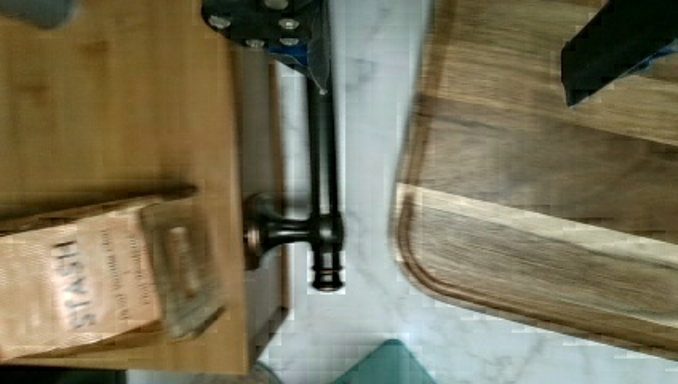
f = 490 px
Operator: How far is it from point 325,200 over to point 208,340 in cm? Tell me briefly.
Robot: The vector from point 325,200 to point 208,340 has a length of 11.6 centimetres.
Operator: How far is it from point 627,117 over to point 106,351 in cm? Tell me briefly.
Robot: The vector from point 627,117 to point 106,351 has a length of 38.9 centimetres.
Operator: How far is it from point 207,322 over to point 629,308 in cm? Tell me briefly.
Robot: The vector from point 207,322 to point 629,308 has a length of 32.3 centimetres.
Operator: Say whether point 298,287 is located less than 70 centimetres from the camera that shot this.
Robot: Yes.
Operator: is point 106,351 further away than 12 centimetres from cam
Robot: Yes.
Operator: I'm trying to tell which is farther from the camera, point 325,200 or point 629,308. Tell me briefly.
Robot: Comparing point 325,200 with point 629,308, the object at greater depth is point 629,308.
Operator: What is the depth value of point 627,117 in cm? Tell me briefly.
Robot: In camera coordinates, point 627,117 has a depth of 37.6 centimetres.
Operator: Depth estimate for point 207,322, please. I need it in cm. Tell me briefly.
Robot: Point 207,322 sits 27.8 centimetres from the camera.
